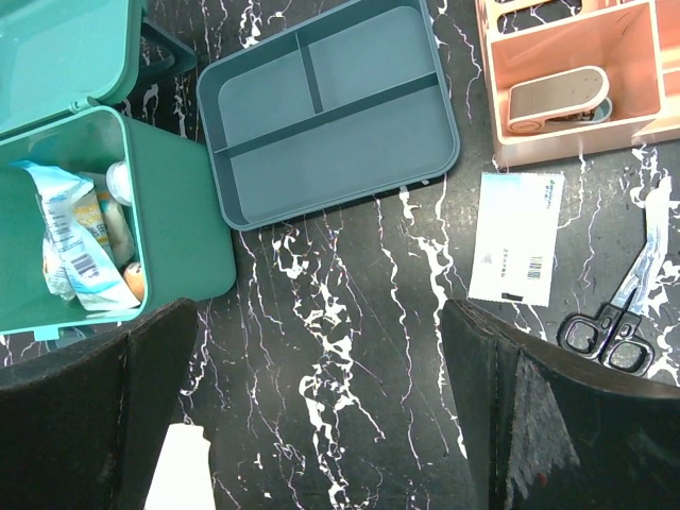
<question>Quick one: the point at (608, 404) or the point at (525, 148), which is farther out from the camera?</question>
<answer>the point at (525, 148)</answer>
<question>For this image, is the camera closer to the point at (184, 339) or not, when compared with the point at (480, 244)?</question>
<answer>yes</answer>
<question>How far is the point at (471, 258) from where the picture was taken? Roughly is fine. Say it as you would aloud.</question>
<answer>thirty-four centimetres</answer>
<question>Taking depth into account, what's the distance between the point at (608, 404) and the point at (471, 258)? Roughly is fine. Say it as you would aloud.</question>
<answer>twenty-nine centimetres</answer>
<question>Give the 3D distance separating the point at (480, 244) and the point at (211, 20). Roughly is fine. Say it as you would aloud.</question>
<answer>thirty-four centimetres</answer>
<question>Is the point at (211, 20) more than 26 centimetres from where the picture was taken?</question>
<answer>yes</answer>
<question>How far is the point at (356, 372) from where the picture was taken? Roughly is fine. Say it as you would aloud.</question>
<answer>thirty-eight centimetres</answer>
